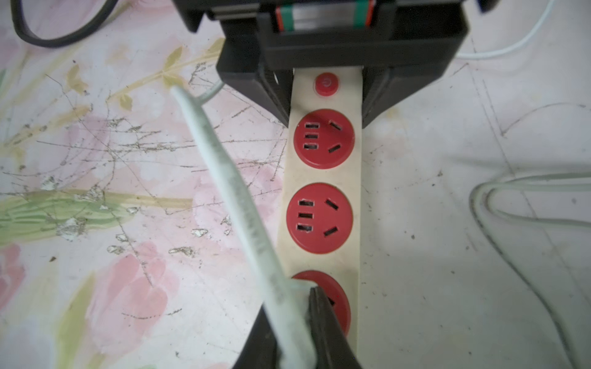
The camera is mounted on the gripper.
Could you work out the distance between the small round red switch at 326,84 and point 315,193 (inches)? 2.7 inches
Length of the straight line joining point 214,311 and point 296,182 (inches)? 4.0 inches
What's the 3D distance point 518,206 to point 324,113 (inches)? 5.3 inches
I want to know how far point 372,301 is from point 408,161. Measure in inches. 3.6 inches
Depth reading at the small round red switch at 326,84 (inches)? 5.3 inches
